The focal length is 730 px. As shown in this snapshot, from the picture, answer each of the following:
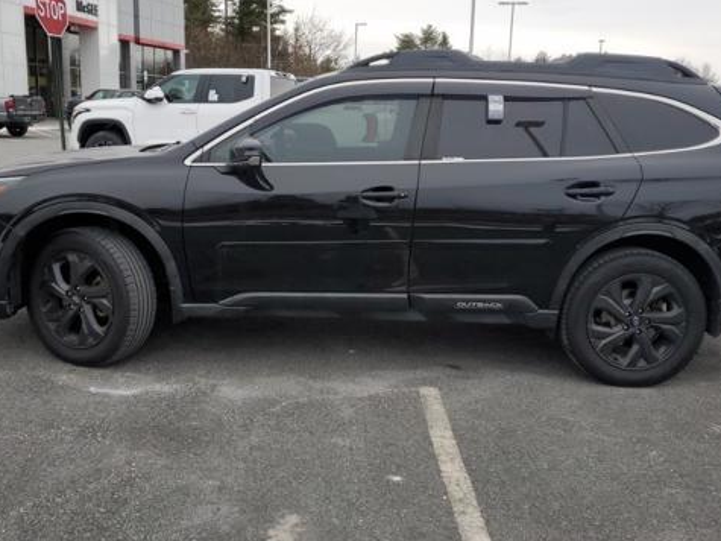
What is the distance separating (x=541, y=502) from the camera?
289 centimetres

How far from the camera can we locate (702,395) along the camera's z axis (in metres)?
3.97

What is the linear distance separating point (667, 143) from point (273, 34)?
197 feet

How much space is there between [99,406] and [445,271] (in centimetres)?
189

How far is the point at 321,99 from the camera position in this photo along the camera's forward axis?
3966mm

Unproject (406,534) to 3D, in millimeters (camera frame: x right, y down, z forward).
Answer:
(165, 945, 2675)

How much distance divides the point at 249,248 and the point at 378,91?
110cm

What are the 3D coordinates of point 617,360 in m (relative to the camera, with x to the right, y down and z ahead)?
(1.41, 0.50, 4.03)

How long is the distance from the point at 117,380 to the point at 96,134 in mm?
10344

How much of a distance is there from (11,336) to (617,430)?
3.65 meters

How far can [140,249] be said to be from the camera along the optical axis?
4142mm

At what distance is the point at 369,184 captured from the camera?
3853 millimetres

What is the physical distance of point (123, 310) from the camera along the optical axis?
403cm

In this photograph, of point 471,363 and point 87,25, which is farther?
point 87,25

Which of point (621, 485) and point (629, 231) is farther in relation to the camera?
point (629, 231)

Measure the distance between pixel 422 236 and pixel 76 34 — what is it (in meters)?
39.1

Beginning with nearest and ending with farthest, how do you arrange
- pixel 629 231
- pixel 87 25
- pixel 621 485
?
pixel 621 485 < pixel 629 231 < pixel 87 25

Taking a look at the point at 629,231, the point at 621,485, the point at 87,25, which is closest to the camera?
the point at 621,485

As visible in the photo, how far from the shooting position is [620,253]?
391 centimetres

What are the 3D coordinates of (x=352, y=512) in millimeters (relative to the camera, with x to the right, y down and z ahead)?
(-27, 909, 2802)

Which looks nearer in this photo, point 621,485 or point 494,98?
point 621,485

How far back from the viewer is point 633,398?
3.91 metres

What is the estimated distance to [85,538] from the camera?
2.64m
